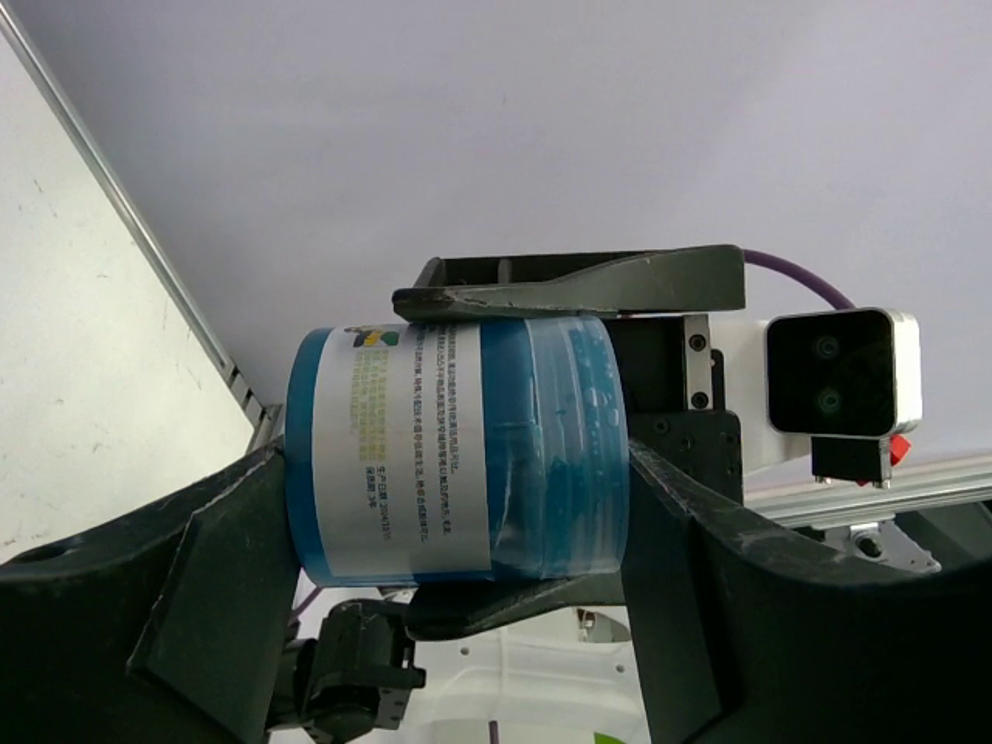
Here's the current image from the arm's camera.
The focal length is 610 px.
> Euclidean distance, fingertips → the white label at <397, 396> in m? Tell me briefly.
My estimate: 0.031 metres.
